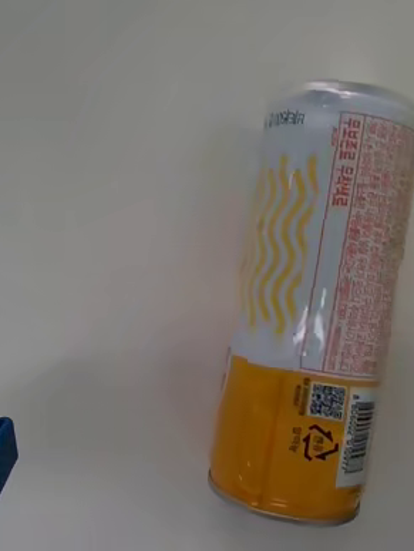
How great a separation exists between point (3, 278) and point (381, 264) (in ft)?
0.407

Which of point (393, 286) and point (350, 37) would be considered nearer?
point (393, 286)

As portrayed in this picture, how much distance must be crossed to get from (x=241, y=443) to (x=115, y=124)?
115mm

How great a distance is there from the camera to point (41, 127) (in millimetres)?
190

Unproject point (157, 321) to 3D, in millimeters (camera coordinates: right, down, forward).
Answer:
(-18, 16, 204)

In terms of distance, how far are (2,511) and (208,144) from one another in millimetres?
149

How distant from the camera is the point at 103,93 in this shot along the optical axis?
194mm

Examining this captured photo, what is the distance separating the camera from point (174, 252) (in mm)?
203

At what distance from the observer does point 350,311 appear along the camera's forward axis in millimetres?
164

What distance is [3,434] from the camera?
14.3 cm

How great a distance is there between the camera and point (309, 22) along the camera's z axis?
20.8cm

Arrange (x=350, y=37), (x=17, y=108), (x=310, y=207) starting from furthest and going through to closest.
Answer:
1. (x=350, y=37)
2. (x=17, y=108)
3. (x=310, y=207)

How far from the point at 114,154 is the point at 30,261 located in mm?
47

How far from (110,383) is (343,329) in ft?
0.285

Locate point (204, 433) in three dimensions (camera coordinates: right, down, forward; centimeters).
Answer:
(-0.1, 5.9, 21.1)

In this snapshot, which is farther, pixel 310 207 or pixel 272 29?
pixel 272 29

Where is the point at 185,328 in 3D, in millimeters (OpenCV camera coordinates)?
(-8, 19, 206)

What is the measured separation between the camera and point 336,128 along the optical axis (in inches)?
6.38

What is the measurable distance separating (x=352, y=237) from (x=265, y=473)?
0.245ft

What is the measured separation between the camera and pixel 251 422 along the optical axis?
0.169m

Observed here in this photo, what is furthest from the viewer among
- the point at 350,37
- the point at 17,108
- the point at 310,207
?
the point at 350,37

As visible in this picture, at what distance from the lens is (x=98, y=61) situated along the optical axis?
0.193m
